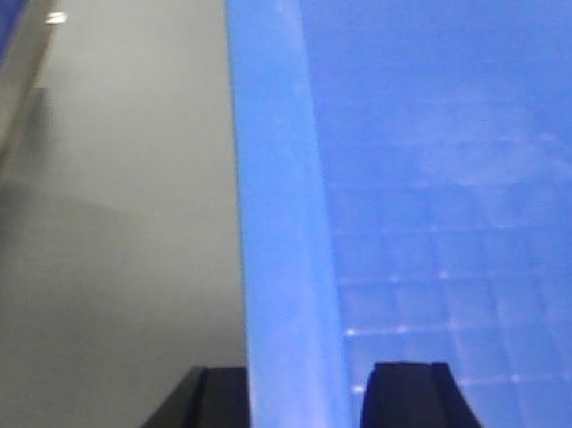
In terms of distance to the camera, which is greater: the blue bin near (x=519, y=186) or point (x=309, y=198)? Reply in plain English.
Between the blue bin near (x=519, y=186) and point (x=309, y=198), the object deeper in the scene is the blue bin near (x=519, y=186).

